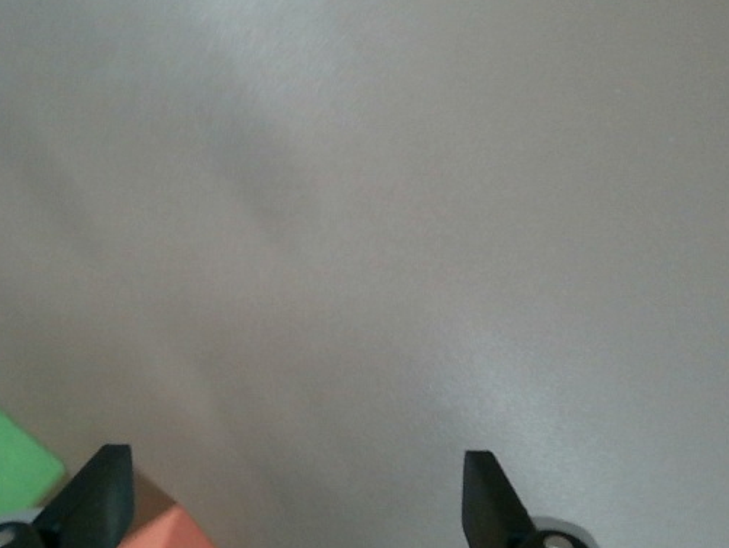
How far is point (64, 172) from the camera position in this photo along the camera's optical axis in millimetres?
258

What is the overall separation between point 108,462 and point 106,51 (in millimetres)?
198

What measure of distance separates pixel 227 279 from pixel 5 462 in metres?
0.133

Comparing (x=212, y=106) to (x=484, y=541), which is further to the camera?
(x=212, y=106)

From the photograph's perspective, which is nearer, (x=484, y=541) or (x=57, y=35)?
(x=484, y=541)

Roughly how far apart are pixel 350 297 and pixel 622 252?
0.456 ft

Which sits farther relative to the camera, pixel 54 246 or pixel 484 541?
pixel 54 246

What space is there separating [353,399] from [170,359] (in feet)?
0.310

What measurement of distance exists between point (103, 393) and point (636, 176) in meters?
0.287

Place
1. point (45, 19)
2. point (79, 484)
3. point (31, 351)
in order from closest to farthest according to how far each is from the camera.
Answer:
point (79, 484) → point (45, 19) → point (31, 351)

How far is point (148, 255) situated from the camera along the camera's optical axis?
0.268 m

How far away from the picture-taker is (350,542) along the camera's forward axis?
0.990ft

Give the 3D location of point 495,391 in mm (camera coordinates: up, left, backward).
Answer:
(-61, -68, -296)

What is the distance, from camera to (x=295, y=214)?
0.271 meters

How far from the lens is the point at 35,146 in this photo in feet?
0.836

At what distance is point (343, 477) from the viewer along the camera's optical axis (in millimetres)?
295

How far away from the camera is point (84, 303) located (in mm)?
269

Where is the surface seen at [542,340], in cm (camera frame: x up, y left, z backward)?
(-3.4, -9.1, -29.3)

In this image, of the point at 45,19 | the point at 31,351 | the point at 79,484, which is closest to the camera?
the point at 79,484

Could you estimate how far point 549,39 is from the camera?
270mm

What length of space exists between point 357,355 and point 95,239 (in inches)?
5.54

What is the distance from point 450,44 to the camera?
0.266 meters

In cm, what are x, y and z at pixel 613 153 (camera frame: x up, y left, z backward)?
(5.9, -12.2, -28.2)
